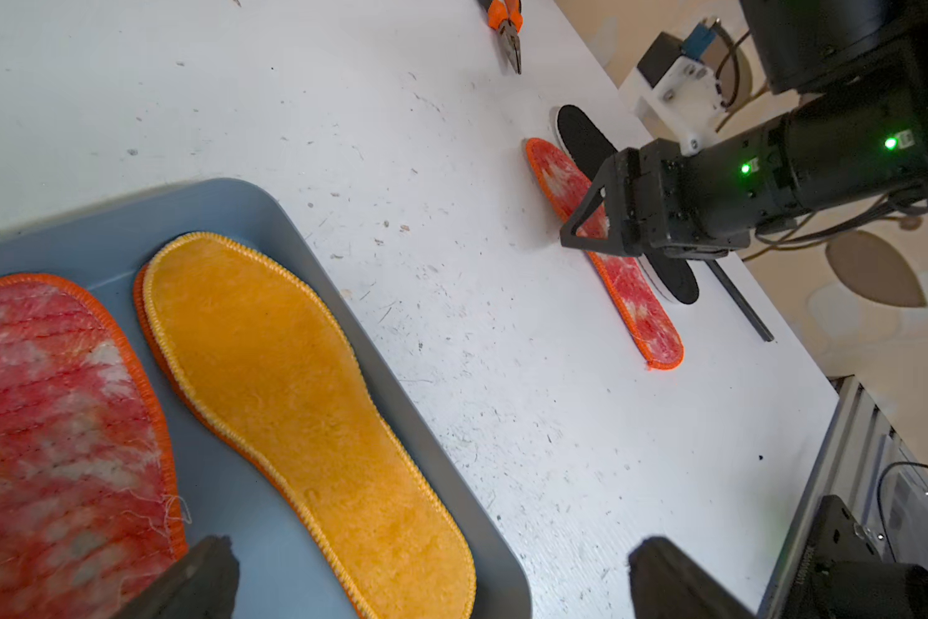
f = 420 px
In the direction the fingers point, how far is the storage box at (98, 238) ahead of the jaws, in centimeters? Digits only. 13.0
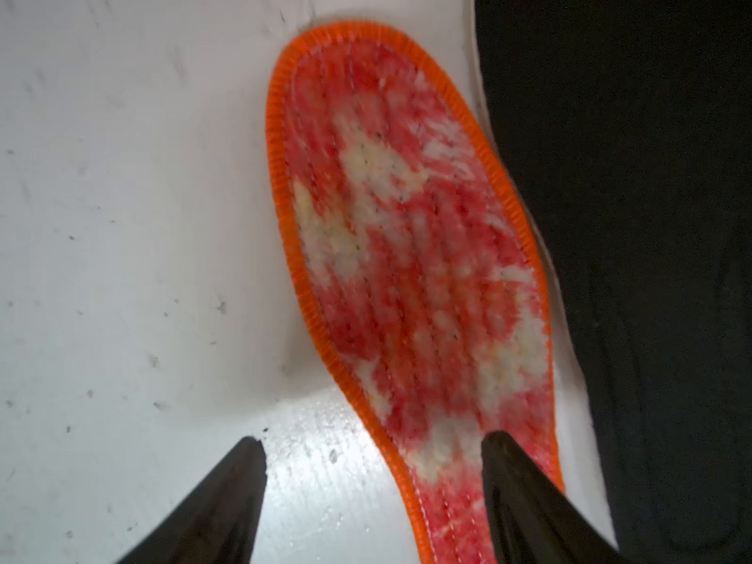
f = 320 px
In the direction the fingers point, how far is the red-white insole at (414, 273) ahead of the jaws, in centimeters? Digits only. 2.9
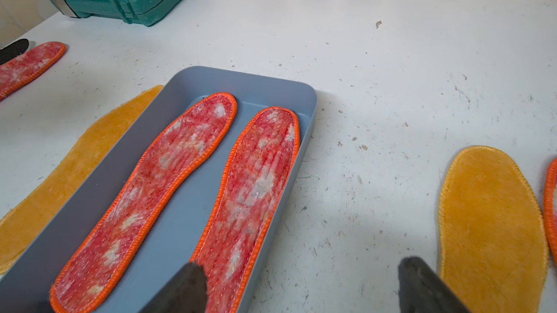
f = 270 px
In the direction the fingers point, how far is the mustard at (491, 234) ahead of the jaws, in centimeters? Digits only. 9.9
